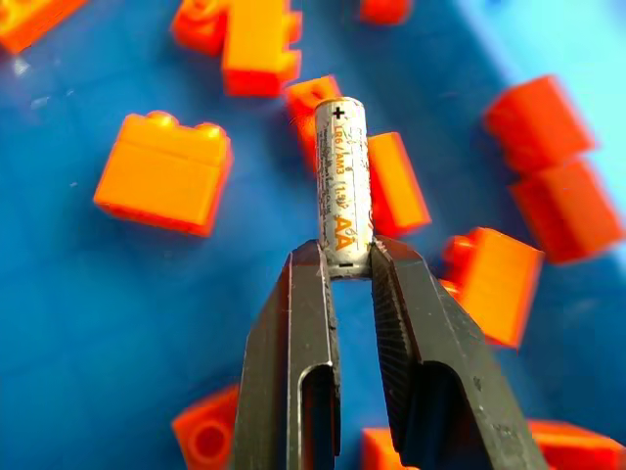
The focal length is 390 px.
Query: Depth difference? the point at (162, 258) vs. the point at (456, 306). Use inches. Roughly is fine.
Result: Around 2 in deeper.
Query: Is the point at (403, 197) at less than 4 in from the camera? (yes/no)
Result: no
Query: Please tell me the depth of the point at (79, 281) as seen from the camera. Use inches. Roughly is fine.
Result: 5 in or so.
Query: I need to know which is nearer the camera, the point at (137, 453) or the point at (104, 53).
Result: Going with the point at (137, 453).
